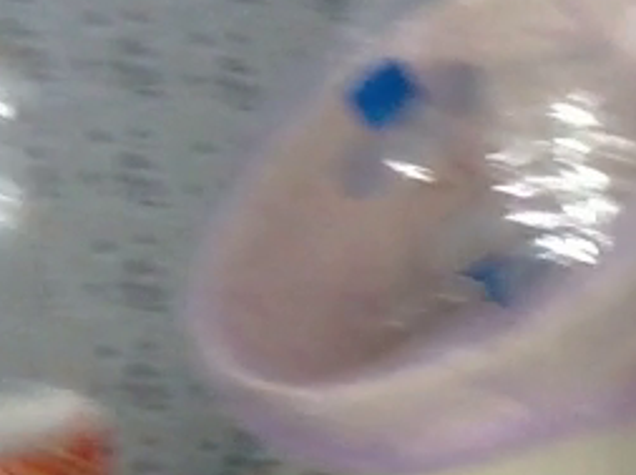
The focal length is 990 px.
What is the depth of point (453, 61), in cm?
46.1
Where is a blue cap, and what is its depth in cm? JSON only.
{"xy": [385, 96], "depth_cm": 43.7}
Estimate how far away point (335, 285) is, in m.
0.439
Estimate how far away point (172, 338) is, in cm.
83.9
